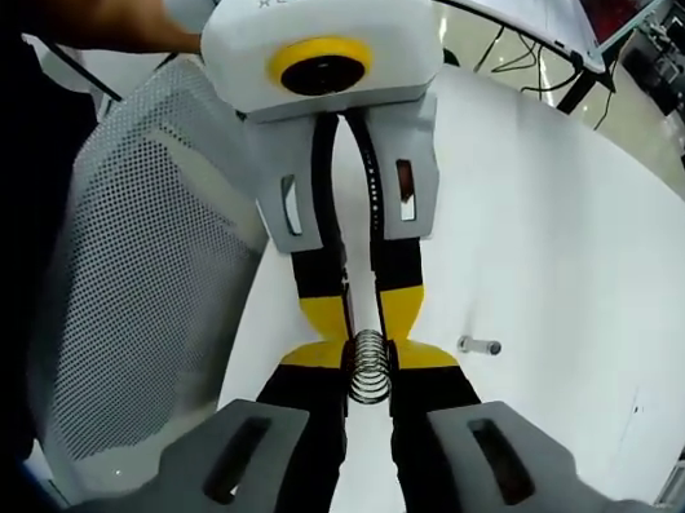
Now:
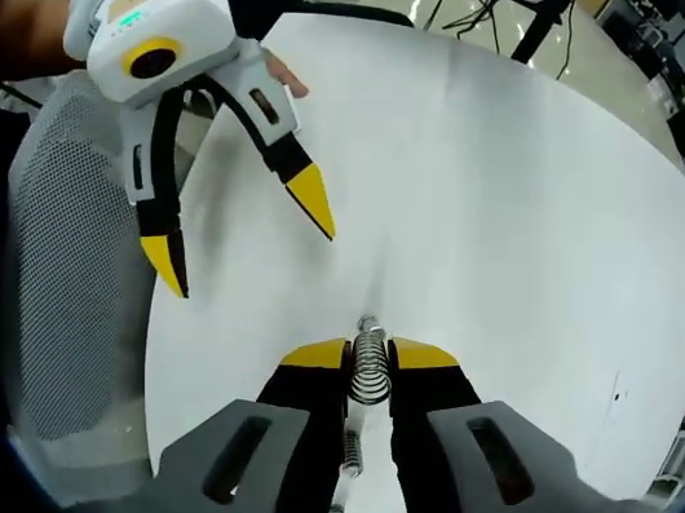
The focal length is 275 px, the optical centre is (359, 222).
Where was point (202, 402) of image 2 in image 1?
hidden
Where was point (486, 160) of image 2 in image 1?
[548, 207]
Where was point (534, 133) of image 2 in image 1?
[581, 184]
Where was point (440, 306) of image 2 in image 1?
[515, 329]
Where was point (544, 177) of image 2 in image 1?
[589, 223]
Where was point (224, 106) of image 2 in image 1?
hidden
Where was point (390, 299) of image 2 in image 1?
[480, 322]
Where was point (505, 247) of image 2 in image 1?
[562, 281]
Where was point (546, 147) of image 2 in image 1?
[590, 196]
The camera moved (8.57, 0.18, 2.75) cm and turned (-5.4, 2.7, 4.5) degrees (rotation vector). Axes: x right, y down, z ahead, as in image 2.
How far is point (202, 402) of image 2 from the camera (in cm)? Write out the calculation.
Match in image 1: hidden, so can't triangulate
Depth by eye ≈ 17.8 cm
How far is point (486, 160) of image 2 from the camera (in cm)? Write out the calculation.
Match in image 1: (548, 207)
Lens distortion: too large to triangulate
Depth by eye ≈ 26.5 cm
